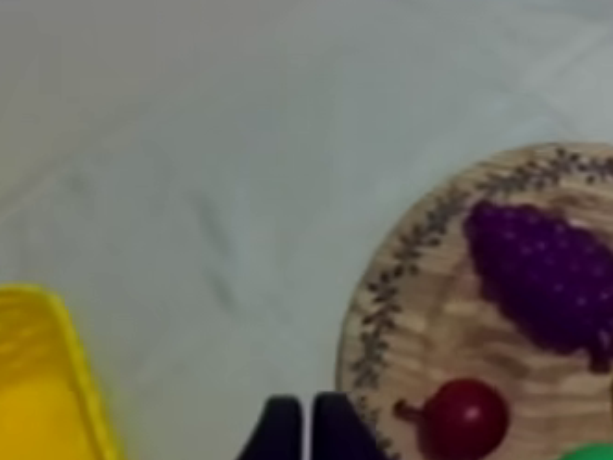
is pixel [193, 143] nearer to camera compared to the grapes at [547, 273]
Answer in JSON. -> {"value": false}
